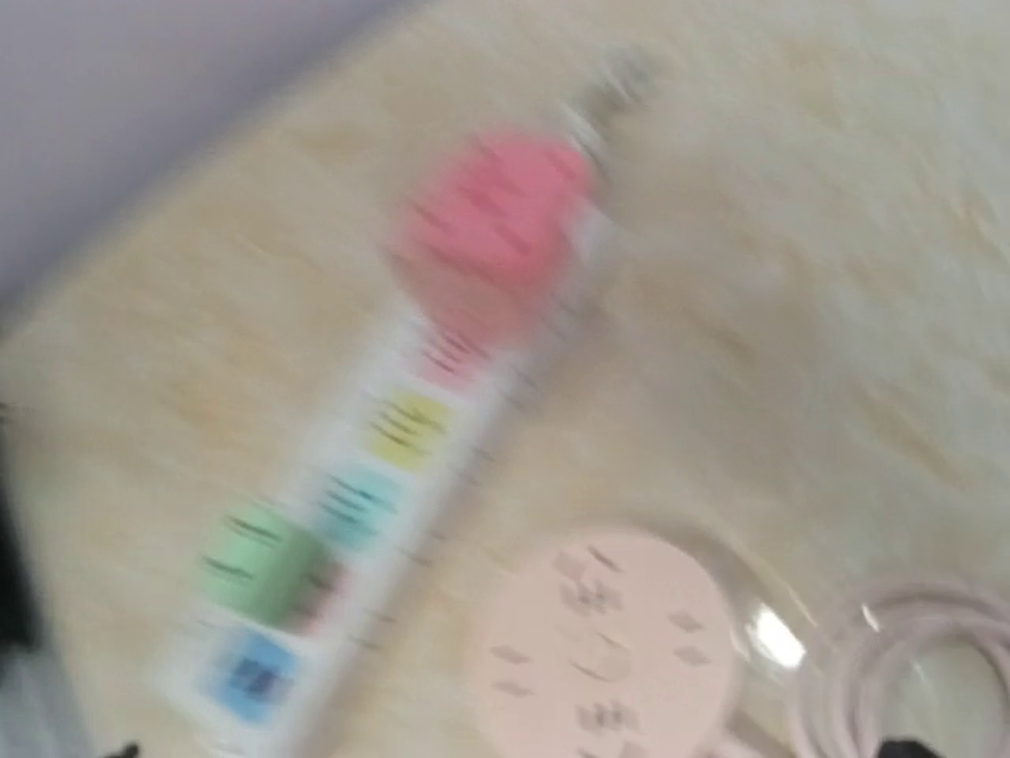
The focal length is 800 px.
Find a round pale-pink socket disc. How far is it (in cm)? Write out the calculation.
Pixel: (605, 656)
Edges: (474, 643), (733, 643)
Span in pixels = 733 − 474 = 259 px
True span ≈ 9.5 cm
Distance from the camera = focal length × true span / span in pixels = 800 × 9.5 / 259 = 29.3 cm
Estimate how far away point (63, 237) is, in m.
0.60
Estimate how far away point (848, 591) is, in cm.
28.7
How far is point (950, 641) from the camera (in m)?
0.27
